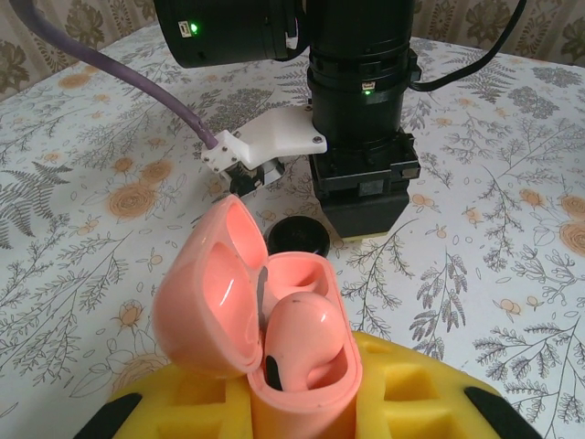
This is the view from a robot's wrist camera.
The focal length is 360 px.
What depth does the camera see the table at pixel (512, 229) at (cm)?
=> The camera is 30.7 cm from the table at pixel (512, 229).
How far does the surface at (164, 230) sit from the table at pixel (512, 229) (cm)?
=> About 30.1 cm.
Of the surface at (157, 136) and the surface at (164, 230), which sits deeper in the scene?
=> It's the surface at (157, 136).
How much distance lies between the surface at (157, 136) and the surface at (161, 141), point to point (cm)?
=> Around 1.0 cm.
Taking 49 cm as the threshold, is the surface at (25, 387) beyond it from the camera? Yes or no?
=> No.
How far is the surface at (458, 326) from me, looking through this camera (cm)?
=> Depth: 25.0 cm.
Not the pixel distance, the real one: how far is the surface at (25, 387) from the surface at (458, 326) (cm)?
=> Around 28.9 cm.
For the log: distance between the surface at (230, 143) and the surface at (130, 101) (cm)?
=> About 30.4 cm, straight-line.
